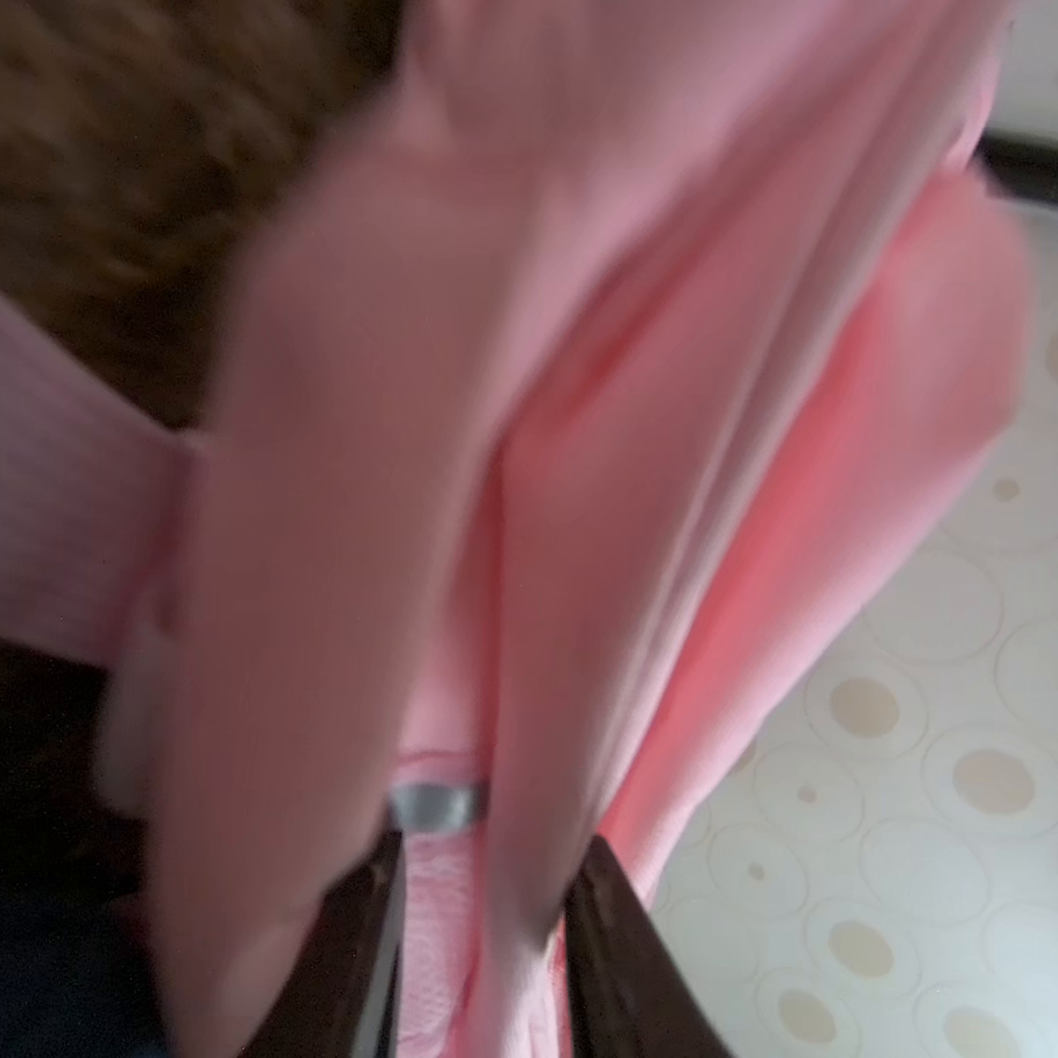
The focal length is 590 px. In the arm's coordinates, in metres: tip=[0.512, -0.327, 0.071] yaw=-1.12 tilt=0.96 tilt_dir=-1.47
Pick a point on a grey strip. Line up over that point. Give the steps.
Grey strip: at (425, 806)
Going straight down, the gripper lands at: (481, 860)
Gap right in the picture ≈ -0.001 m
Gap up in the picture ≈ 0.008 m
Picture right, in the arm's axes = (cos(yaw), sin(yaw)) = (cos(-1.12), sin(-1.12)) = (0.436, -0.900)
Picture up, in the arm's axes = (-sin(yaw), cos(yaw)) = (0.900, 0.436)
Move = gap right × picture right + gap up × picture up = -0.001 × (0.436, -0.900) + 0.008 × (0.900, 0.436) = (0.007, 0.004) m
Goal = tip + move = (0.512, -0.327) + (0.007, 0.004) = (0.519, -0.323) m
Length of the move = √(0.007² + 0.004²) = 0.008 m
Already lined up (within 0.02 m)? 0.008 < 0.02, so yes
